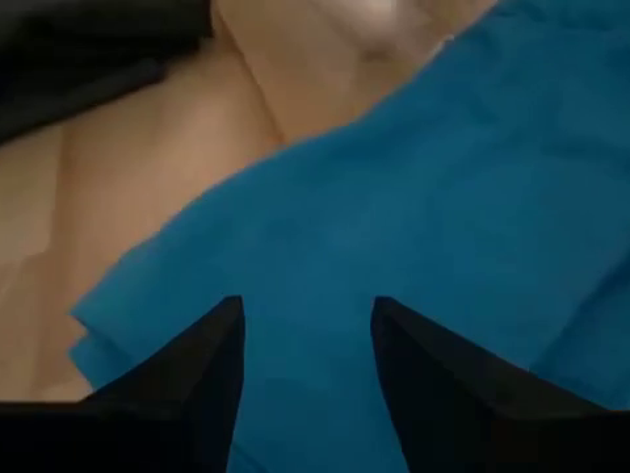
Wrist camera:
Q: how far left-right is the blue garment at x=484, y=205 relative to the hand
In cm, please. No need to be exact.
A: 8 right
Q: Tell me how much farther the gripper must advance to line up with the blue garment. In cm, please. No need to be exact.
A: 8
